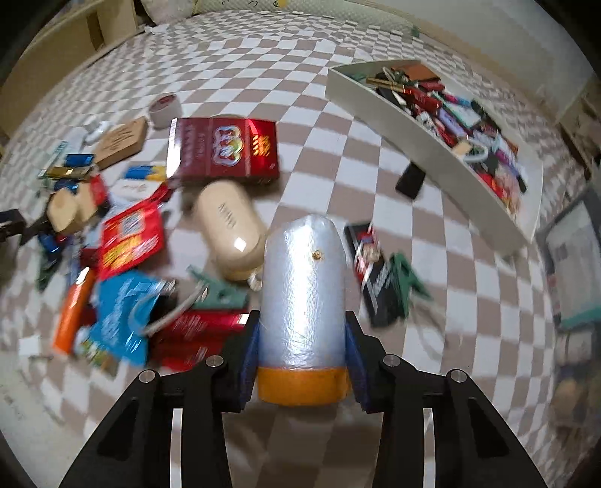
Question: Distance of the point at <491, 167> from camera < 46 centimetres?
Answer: Yes

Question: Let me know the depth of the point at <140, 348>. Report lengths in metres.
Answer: 0.119 metres

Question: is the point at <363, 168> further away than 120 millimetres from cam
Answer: Yes

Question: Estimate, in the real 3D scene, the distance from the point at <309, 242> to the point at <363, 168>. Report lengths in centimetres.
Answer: 14.9 centimetres

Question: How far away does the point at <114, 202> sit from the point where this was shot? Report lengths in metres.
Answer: 0.165 metres

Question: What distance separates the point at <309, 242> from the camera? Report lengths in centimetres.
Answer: 10.4 centimetres

